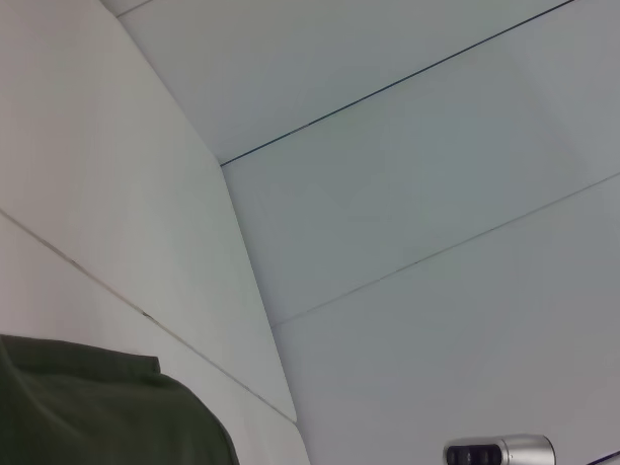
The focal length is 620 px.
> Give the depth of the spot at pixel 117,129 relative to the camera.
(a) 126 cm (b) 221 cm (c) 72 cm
(c) 72 cm
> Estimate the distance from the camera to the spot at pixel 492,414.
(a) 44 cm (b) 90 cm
(b) 90 cm
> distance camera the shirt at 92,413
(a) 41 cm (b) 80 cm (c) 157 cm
(a) 41 cm
